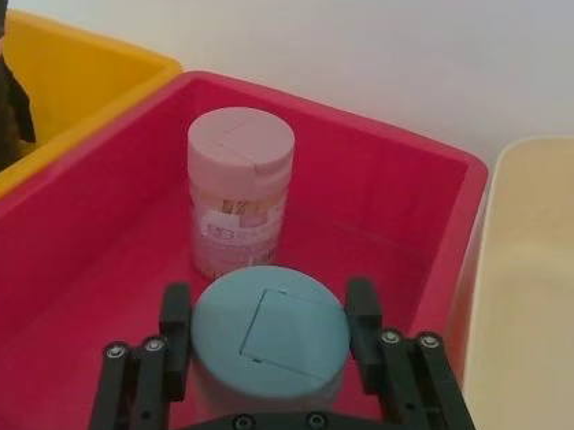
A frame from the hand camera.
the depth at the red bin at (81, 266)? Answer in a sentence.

From the viewpoint of this photo, the red bin at (81, 266) is 27.1 cm away.

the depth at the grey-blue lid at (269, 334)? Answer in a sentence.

From the viewpoint of this photo, the grey-blue lid at (269, 334) is 16.5 cm away.

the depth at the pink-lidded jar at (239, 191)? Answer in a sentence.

From the viewpoint of this photo, the pink-lidded jar at (239, 191) is 23.8 cm away.

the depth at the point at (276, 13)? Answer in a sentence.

From the viewpoint of this photo, the point at (276, 13) is 38.2 cm away.

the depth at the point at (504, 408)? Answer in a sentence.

From the viewpoint of this photo, the point at (504, 408) is 25.5 cm away.

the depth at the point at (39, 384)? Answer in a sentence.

From the viewpoint of this photo, the point at (39, 384) is 22.9 cm away.

